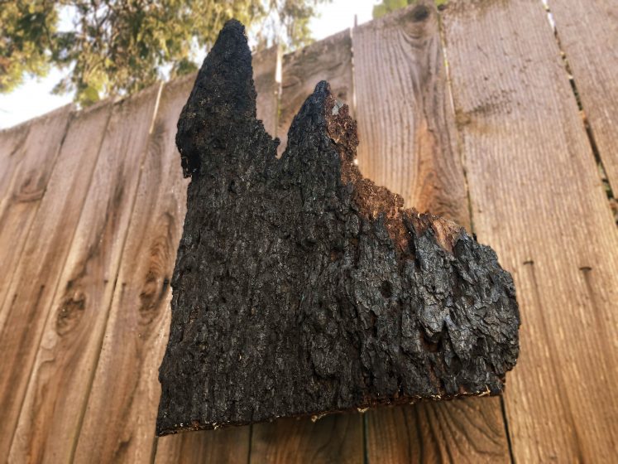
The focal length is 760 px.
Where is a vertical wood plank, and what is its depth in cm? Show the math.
Pixel: (79, 295)
Endpoints: (30, 461), (142, 93)
Apparent size = sqrt((142 - 30)^2 + (461 - 93)^2) = 385 px
Real size ≈ 75.0 cm
Depth = focal length * real size / apparent size = 760 * 75.0 / 385 = 148.1 cm
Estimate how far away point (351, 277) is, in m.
1.027
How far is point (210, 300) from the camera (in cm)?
109.6
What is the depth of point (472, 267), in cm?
103.9
